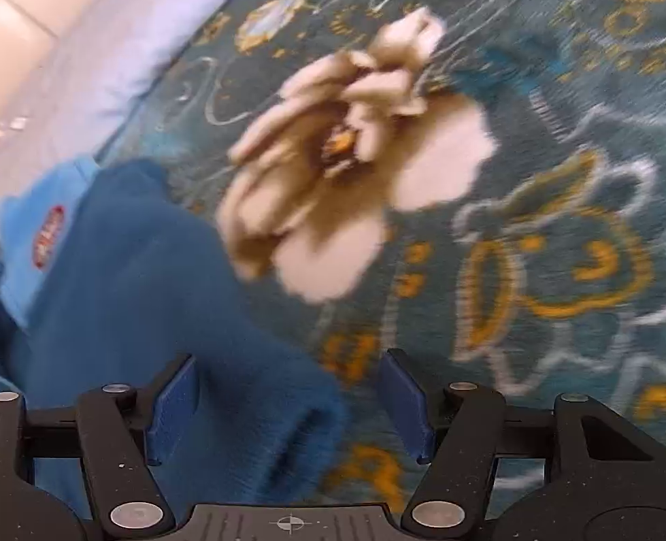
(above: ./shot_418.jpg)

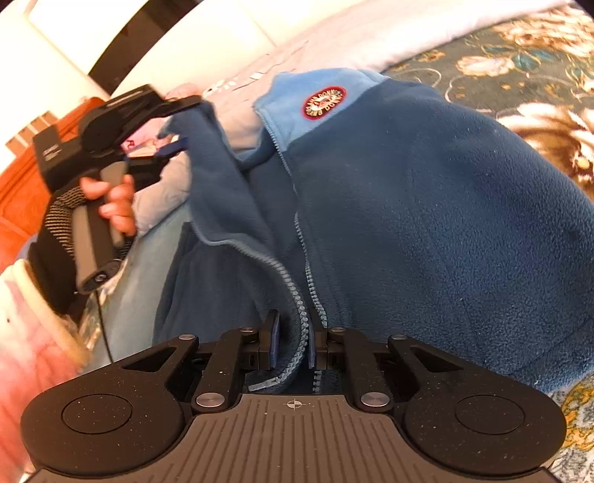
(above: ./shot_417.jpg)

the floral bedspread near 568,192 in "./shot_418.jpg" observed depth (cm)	14.7
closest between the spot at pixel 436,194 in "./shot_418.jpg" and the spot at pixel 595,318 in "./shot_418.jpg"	spot at pixel 595,318 in "./shot_418.jpg"
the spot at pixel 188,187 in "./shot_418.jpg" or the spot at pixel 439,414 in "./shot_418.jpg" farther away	spot at pixel 188,187 in "./shot_418.jpg"
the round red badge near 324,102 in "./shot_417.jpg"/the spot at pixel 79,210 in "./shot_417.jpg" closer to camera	spot at pixel 79,210 in "./shot_417.jpg"
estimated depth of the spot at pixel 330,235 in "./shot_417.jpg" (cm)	18.2
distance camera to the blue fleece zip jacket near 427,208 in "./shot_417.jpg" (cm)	14.0
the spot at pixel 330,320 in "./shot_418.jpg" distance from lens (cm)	18.6
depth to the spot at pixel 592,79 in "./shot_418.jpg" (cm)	15.6
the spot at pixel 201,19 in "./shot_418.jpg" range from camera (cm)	44.9
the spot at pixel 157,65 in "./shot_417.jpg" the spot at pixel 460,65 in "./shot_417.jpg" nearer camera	spot at pixel 460,65 in "./shot_417.jpg"
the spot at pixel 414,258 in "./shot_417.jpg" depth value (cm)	13.4
